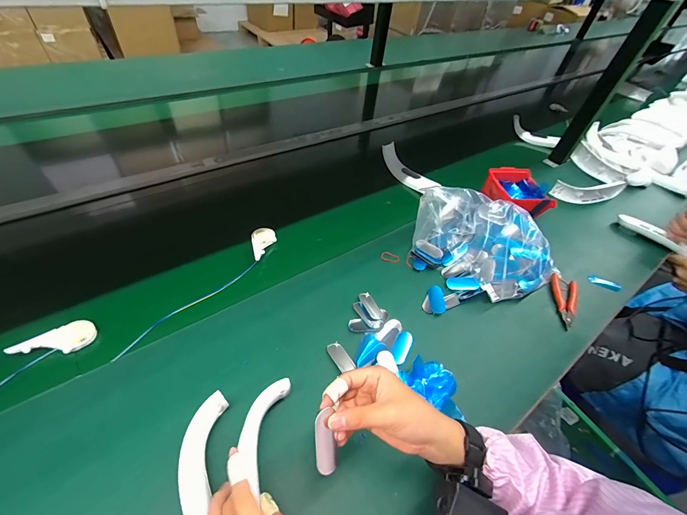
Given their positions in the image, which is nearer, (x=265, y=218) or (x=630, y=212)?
(x=630, y=212)

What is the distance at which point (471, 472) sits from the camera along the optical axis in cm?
29.7

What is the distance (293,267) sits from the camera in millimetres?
631

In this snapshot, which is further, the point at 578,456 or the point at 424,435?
the point at 578,456

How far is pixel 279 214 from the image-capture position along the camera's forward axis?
2.152 metres

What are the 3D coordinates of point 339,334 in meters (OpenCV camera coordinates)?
(-0.006, 0.123, 0.495)

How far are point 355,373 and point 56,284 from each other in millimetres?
1877

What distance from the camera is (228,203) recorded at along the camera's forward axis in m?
2.086

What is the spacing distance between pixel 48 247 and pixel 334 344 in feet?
5.560

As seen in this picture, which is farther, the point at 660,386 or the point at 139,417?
the point at 660,386

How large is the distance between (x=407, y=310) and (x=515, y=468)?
0.266 m

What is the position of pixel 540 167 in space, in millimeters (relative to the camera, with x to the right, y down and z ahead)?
(694, -315, 1093)

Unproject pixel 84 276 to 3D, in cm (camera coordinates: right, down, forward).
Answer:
(-136.0, 9.9, 163.1)

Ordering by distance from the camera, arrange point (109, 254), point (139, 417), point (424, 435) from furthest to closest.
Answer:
point (109, 254), point (139, 417), point (424, 435)

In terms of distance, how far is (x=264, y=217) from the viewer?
7.120 ft

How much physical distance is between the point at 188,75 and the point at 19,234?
5.354 ft

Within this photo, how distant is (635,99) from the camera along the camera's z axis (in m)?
1.402

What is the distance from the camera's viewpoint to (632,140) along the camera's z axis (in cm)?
99.2

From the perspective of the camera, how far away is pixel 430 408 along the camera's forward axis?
32.1 centimetres

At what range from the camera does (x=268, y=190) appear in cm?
207.8

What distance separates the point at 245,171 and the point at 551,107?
1648 millimetres

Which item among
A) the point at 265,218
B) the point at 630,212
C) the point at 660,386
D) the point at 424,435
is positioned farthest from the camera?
the point at 265,218

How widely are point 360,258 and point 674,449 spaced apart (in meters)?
0.803
